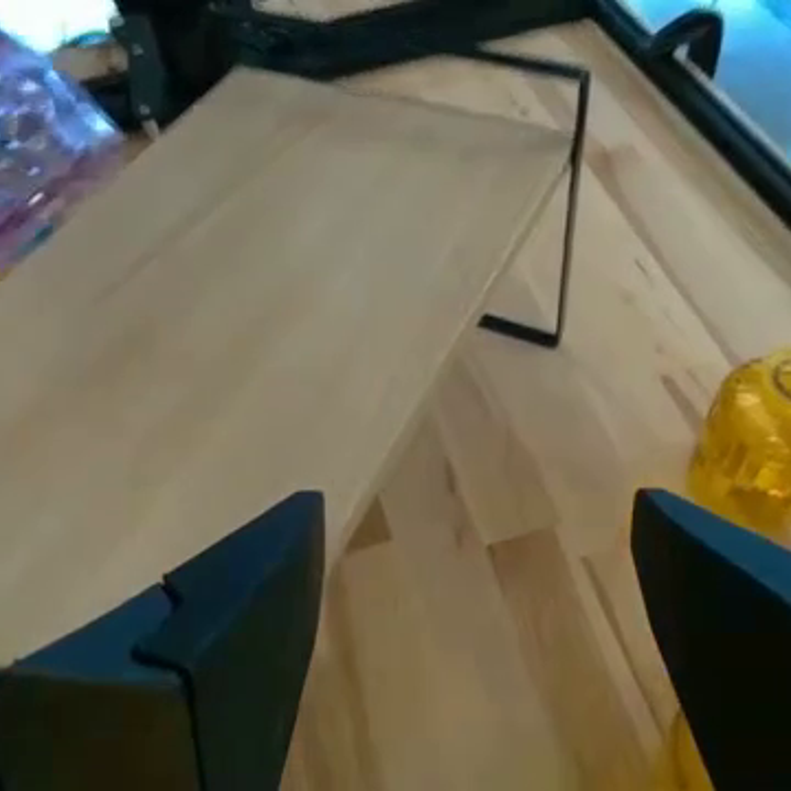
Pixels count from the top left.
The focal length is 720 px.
Q: how far are the fingertips from the yellow vase at column 783, row 418? A rough figure will do. 24 cm
